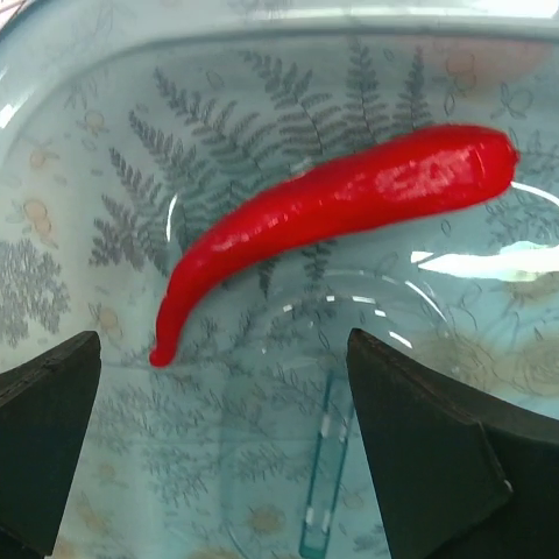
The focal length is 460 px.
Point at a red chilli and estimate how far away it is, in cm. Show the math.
Location: (320, 209)
Edge pixels: (160, 306), (501, 132)
Size in the image = √((501 − 160)² + (306 − 132)²) = 383 px
True size ≈ 13.2 cm
Distance from the camera = focal length × true size ÷ size in the image = 460 × 13.2 ÷ 383 = 15.9 cm
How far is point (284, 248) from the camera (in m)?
0.16
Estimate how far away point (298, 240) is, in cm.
15.9
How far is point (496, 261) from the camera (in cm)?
17.3
